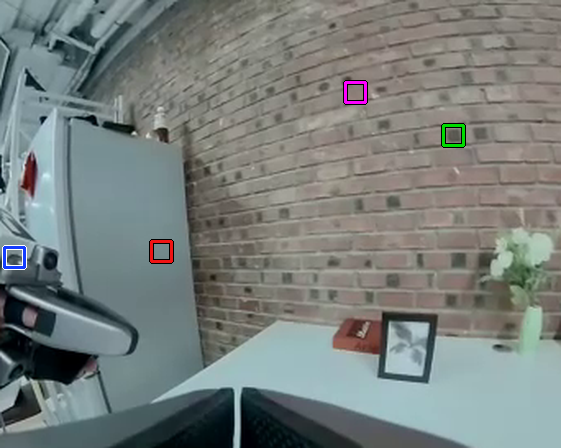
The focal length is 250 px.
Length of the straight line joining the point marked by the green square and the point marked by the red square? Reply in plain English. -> The point marked by the red square lies at a distance from the point marked by the green square of about 105.1 cm.
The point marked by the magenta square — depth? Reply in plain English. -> The range from the camera to the point marked by the magenta square is 79.3 cm.
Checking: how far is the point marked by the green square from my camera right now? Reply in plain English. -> The z-distance from the camera to the point marked by the green square is 66.5 cm.
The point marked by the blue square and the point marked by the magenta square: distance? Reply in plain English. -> Straight-line distance, the point marked by the blue square to the point marked by the magenta square: 92.3 cm.
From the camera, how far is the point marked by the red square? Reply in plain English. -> From the lens, the point marked by the red square is about 88.7 cm away.
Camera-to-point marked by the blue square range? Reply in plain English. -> In camera coordinates, the point marked by the blue square has a depth of 14.4 cm.
